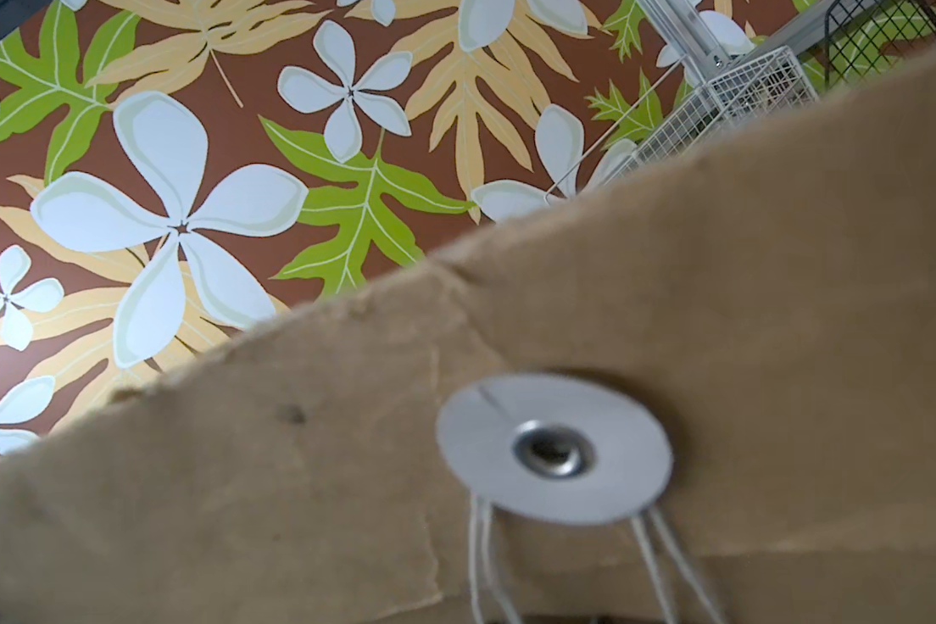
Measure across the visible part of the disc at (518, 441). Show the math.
Physical size: about 2.5 cm
Edge pixels: (437, 426), (670, 470)
Apparent size = sqrt((670 - 437)^2 + (470 - 426)^2) = 237 px
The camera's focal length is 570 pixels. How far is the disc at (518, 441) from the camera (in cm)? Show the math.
Distance from the camera = focal length * physical size / apparent size = 570 * 2.5 / 237 = 6.0 cm
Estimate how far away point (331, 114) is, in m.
0.649
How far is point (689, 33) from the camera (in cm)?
72.7
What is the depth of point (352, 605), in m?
0.093
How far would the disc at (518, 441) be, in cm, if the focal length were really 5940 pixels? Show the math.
Distance from the camera = focal length * physical size / apparent size = 5940 * 2.5 / 237 = 62.7 cm
